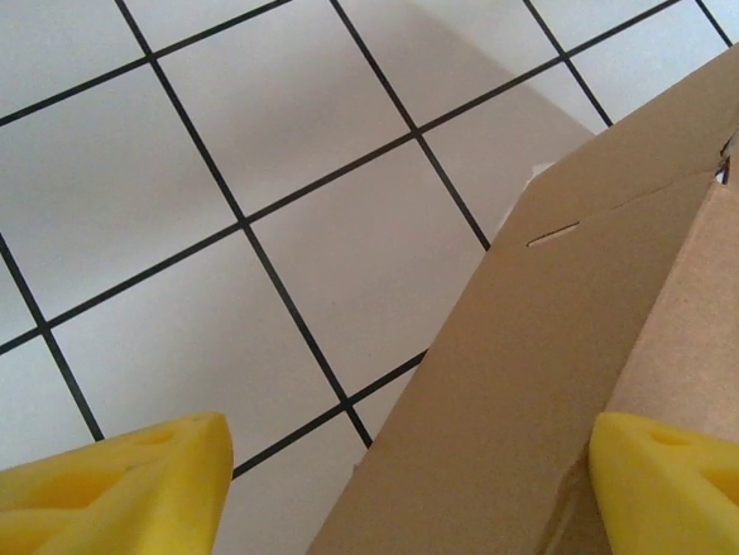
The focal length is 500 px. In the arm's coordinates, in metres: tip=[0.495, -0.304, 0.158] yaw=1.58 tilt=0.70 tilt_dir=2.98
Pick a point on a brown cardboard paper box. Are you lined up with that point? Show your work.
Brown cardboard paper box: pixel (638, 286)
Where the gripper would land, going straight down: (361, 397)
Error right in the image ≈ 0.053 m
Error up in the image ≈ 0.032 m
Image right, in the arm's axes = (cos(yaw), sin(yaw)) = (cos(1.58), sin(1.58)) = (-0.009, 1.000)
Image up, in the arm's axes = (-sin(yaw), cos(yaw)) = (-1.000, -0.009)
Move = error right · image right + error up · image up = 0.053 · (-0.009, 1.000) + 0.032 · (-1.000, -0.009) = (-0.032, 0.053) m
Goal = tip + move = (0.495, -0.304) + (-0.032, 0.053) = (0.463, -0.251) m
Length of the move = √((-0.032)² + 0.053²) = 0.062 m
Lined up (within 0.02 m)? 0.062 ≥ 0.02, so no
